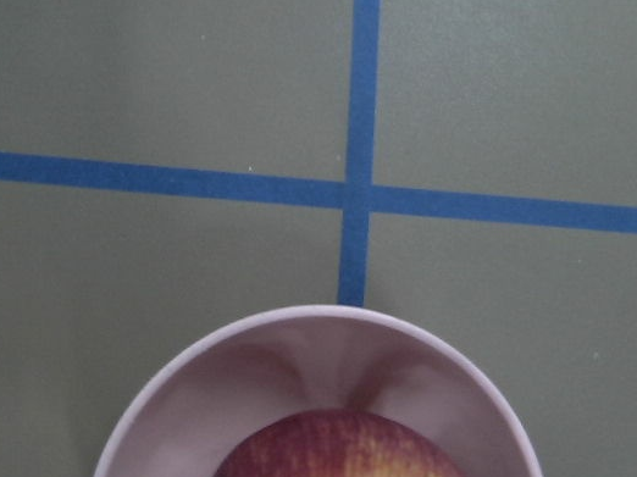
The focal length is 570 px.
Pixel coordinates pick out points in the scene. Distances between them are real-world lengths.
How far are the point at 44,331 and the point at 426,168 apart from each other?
0.148 meters

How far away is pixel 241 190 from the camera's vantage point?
0.667 feet

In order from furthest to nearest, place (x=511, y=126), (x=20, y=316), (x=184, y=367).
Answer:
1. (x=511, y=126)
2. (x=20, y=316)
3. (x=184, y=367)

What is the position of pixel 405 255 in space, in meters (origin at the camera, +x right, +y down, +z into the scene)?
(0.032, 0.006, 0.208)

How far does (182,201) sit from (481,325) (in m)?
0.117

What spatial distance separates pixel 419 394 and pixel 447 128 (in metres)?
0.097

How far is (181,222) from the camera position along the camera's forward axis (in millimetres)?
201

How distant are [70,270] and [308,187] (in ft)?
0.293

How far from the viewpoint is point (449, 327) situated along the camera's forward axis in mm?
207

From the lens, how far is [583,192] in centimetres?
21.5

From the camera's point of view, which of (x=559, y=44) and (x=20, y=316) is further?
(x=559, y=44)

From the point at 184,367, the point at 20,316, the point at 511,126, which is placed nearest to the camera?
the point at 184,367

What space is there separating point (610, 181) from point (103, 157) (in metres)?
0.187

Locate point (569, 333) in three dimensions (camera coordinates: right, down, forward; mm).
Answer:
(92, 35, 211)

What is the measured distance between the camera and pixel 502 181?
0.212m

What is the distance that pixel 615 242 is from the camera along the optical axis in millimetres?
215

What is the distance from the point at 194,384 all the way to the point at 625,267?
0.162m

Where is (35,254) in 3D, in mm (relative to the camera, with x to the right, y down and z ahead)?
(-99, 6, 195)

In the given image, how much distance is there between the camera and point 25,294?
0.194m

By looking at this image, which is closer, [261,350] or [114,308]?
[261,350]

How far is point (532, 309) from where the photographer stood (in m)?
0.210

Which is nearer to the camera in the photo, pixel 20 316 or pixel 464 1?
pixel 20 316

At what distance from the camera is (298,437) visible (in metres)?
0.143
